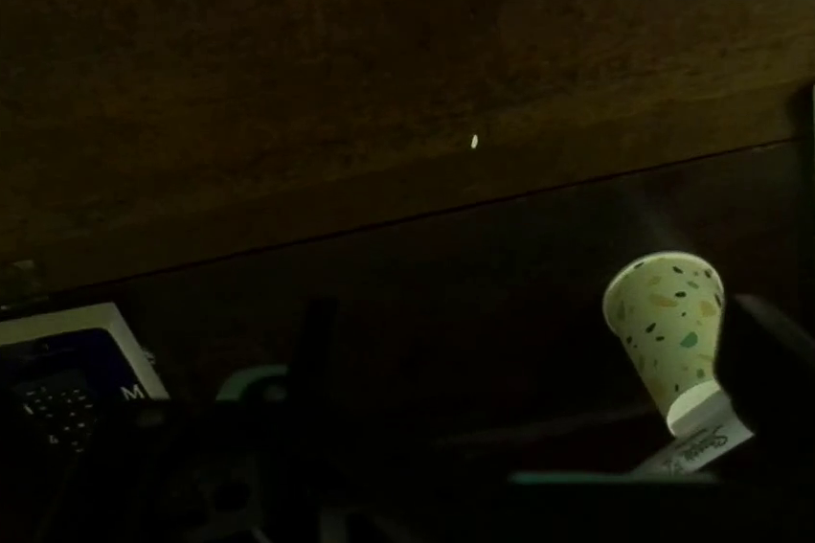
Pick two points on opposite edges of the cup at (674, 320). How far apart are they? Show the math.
Physical size ~ 11.5 cm
Opposite edges: (638, 259), (725, 404)
Size in pixels = sqrt((725 - 638)**2 + (404 - 259)**2) = 169 px
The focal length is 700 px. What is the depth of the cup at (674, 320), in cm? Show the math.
Depth = focal length * physical size / size in pixels = 700 * 11.5 / 169 = 47.6 cm
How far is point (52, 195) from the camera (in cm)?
48.5
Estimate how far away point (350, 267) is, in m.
0.503
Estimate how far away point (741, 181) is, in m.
0.464
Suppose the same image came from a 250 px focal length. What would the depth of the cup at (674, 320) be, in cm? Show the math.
Depth = focal length * physical size / size in pixels = 250 * 11.5 / 169 = 17.0 cm
